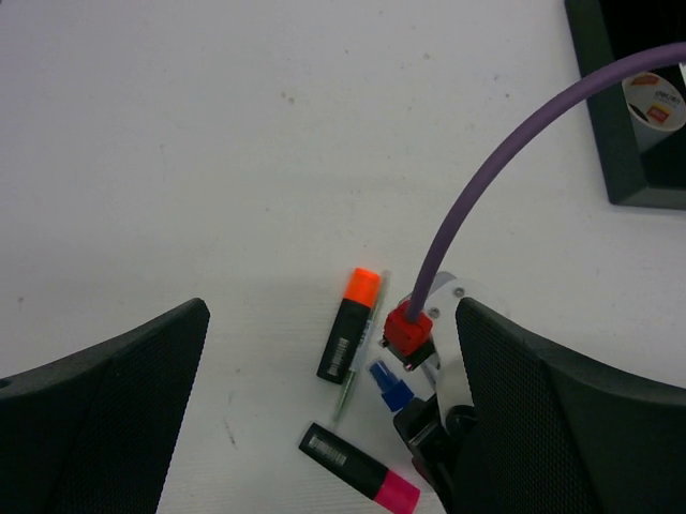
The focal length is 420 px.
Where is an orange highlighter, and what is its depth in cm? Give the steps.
Pixel: (360, 295)
Opposite edges: (329, 380), (369, 271)
Apparent size = sqrt((369 - 329)**2 + (380 - 271)**2) = 116 px
True size ~ 10.1 cm
Depth = focal length * true size / apparent size = 420 * 10.1 / 116 = 36.6 cm
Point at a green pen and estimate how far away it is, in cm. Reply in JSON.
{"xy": [358, 361], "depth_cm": 36.6}
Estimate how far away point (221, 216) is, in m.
0.394
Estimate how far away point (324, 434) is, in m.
0.337
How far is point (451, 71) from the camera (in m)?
0.494
